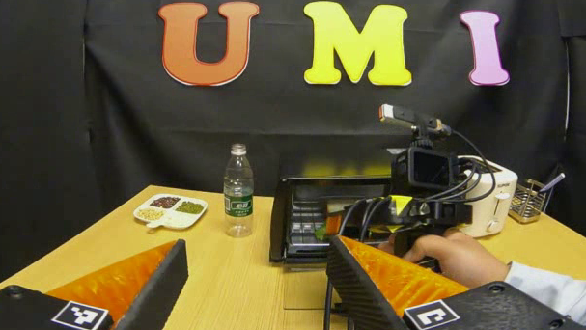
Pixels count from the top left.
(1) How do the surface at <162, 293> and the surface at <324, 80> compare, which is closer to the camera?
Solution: The surface at <162, 293>
